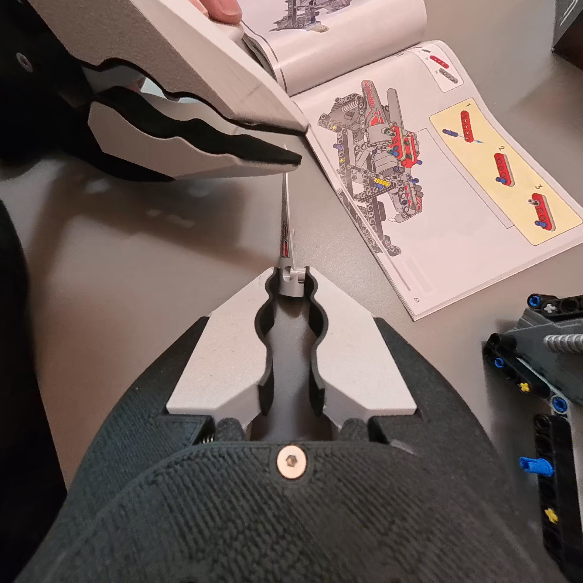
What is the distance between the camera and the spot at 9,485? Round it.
I'd say 13 cm.
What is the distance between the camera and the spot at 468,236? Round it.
I'd say 15 cm.
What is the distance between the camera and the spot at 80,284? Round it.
I'd say 17 cm.
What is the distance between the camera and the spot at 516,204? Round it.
I'd say 16 cm.
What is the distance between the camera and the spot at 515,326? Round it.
I'd say 13 cm.
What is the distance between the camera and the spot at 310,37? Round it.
I'd say 18 cm.
